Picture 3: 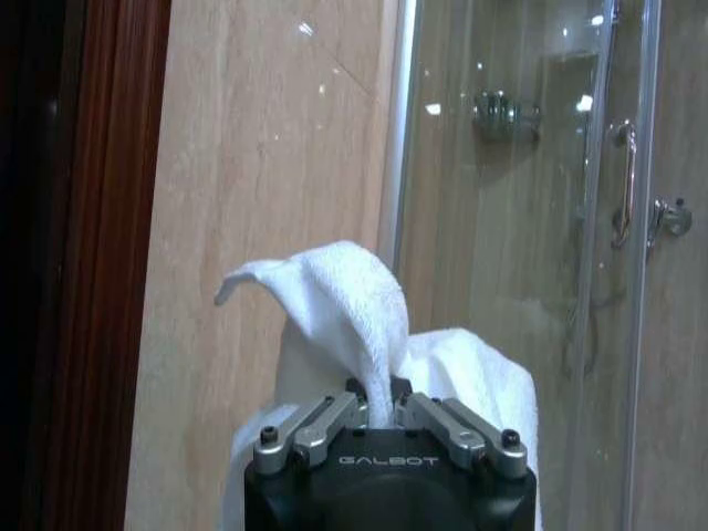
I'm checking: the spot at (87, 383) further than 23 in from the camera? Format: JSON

{"value": false}

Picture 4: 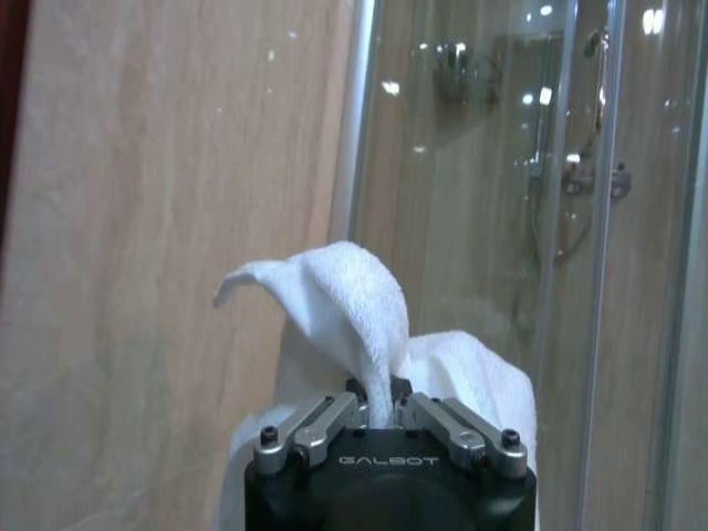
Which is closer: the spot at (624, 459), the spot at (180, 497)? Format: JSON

{"value": "spot at (180, 497)"}

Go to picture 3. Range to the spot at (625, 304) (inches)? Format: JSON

{"value_in": 23.6}

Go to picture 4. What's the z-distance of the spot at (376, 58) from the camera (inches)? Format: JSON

{"value_in": 29.0}

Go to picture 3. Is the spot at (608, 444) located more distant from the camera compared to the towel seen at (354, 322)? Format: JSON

{"value": true}

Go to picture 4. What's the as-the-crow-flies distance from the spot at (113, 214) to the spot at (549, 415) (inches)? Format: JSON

{"value_in": 24.7}

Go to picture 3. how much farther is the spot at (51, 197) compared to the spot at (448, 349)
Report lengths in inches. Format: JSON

{"value_in": 4.4}

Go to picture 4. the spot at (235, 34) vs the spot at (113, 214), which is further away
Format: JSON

{"value": "spot at (235, 34)"}

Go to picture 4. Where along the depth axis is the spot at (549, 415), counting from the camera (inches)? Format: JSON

{"value_in": 22.8}

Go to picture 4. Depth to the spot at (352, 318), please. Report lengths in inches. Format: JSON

{"value_in": 7.3}

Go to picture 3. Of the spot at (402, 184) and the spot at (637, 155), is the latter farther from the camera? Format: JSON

{"value": false}

